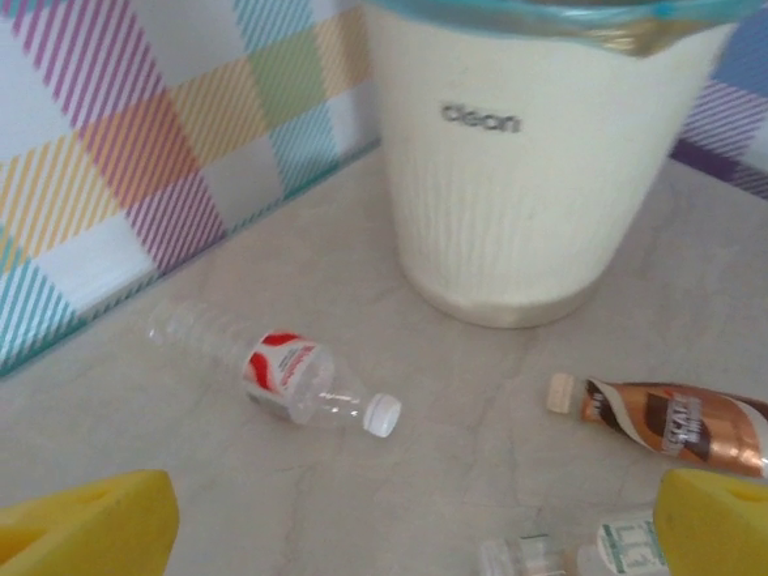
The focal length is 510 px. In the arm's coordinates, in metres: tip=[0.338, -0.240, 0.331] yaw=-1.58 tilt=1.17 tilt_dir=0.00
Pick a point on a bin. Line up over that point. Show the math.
Bin: pixel (523, 210)
Where the gripper would land: below the image
Offset right in the image ~ 0.078 m
Offset up in the image ~ 0.254 m
Image right, in the arm's axes = (cos(yaw), sin(yaw)) = (cos(-1.58), sin(-1.58)) = (-0.009, -1.000)
Image up, in the arm's axes = (-sin(yaw), cos(yaw)) = (1.000, -0.009)
Move = offset right * image right + offset up * image up = 0.078 * (-0.009, -1.000) + 0.254 * (1.000, -0.009) = (0.253, -0.080) m
New position = tip + move = (0.338, -0.240) + (0.253, -0.080) = (0.591, -0.320) m
Distance to move = sqrt(0.253**2 + (-0.080)**2) = 0.265 m
Lined up before moving (within 0.02 m)? 0.265 >= 0.02, so no
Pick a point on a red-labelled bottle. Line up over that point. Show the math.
Red-labelled bottle: pixel (281, 375)
Where the gripper would land: below the image
Offset right in the image ~ -0.106 m
Offset up in the image ~ 0.184 m
Image right, in the arm's axes = (cos(yaw), sin(yaw)) = (cos(-1.58), sin(-1.58)) = (-0.009, -1.000)
Image up, in the arm's axes = (-sin(yaw), cos(yaw)) = (1.000, -0.009)
Move = offset right * image right + offset up * image up = -0.106 * (-0.009, -1.000) + 0.184 * (1.000, -0.009) = (0.185, 0.104) m
New position = tip + move = (0.338, -0.240) + (0.185, 0.104) = (0.523, -0.136) m
Distance to move = sqrt(0.185**2 + 0.104**2) = 0.212 m
Lined up before moving (within 0.02 m)? 0.212 >= 0.02, so no
